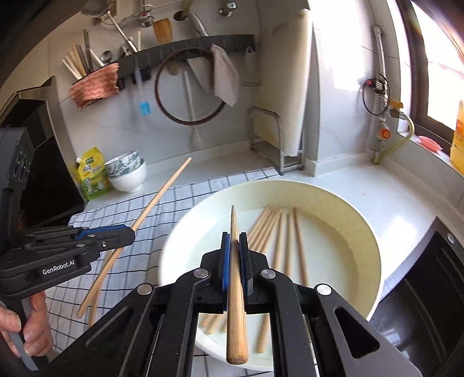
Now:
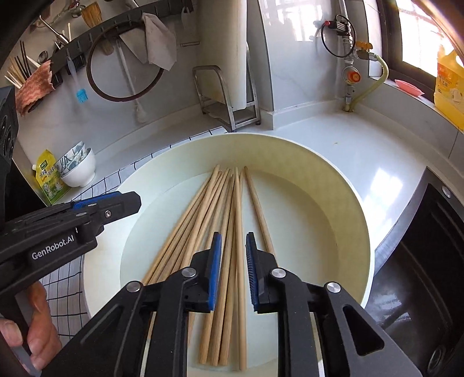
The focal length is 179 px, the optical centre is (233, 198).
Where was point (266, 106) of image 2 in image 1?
[311, 155]
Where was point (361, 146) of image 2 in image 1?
[383, 198]
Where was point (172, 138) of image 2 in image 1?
[224, 168]
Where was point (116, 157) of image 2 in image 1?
[166, 173]
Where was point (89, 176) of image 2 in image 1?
[138, 185]
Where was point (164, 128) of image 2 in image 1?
[215, 157]
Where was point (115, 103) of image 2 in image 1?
[176, 124]
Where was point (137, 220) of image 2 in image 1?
[200, 236]
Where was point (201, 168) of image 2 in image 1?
[257, 204]
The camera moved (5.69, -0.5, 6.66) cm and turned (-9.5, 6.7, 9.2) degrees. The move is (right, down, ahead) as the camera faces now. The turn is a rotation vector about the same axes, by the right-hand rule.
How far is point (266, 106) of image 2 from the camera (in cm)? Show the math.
Same point in image 1: (311, 155)
Lens distortion: too large to triangulate
Estimated depth ≈ 38.1 cm
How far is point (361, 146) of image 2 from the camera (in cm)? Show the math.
Same point in image 1: (383, 198)
Lens distortion: too large to triangulate
Estimated depth ≈ 31.0 cm
